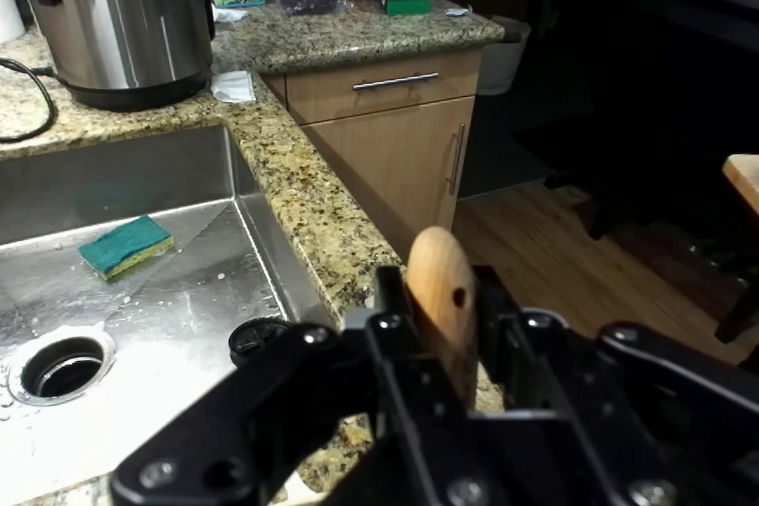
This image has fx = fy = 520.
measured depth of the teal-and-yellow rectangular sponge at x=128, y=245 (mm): 743
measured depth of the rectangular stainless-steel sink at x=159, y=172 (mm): 786
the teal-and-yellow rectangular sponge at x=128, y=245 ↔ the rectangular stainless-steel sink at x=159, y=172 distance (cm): 12.4
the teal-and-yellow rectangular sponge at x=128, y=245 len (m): 0.112
